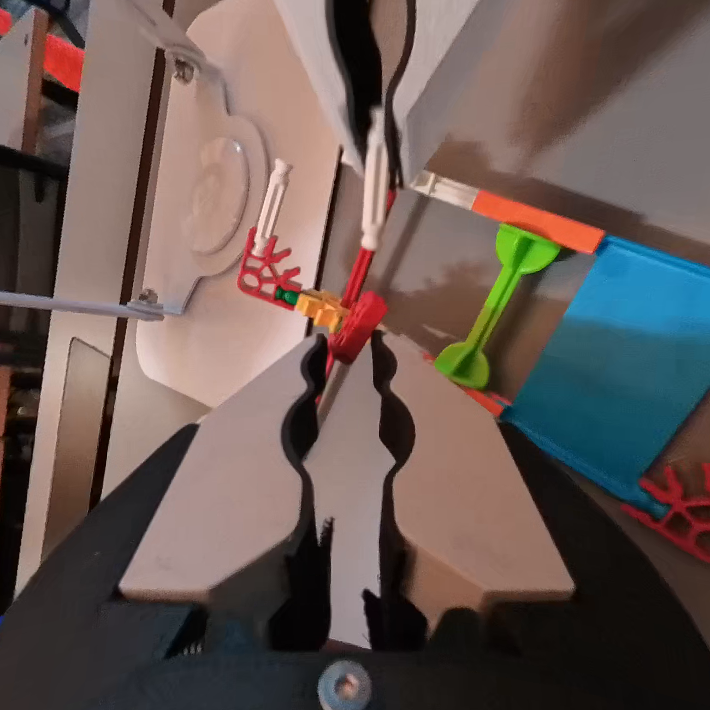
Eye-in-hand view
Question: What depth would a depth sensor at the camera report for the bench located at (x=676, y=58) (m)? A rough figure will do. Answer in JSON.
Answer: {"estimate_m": 0.12}

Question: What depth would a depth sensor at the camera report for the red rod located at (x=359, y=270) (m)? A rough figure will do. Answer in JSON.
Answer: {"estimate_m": 0.15}

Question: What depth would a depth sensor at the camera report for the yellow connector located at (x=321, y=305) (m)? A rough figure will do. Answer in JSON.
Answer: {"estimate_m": 0.16}

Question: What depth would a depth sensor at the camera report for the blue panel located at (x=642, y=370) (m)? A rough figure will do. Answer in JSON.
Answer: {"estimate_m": 0.12}

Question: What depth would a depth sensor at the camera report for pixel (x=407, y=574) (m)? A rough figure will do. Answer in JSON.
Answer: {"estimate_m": 0.07}

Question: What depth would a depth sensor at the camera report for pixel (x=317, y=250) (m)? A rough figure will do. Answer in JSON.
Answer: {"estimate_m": 0.20}

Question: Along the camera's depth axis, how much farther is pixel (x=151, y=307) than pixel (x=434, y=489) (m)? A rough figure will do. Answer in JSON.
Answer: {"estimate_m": 0.18}

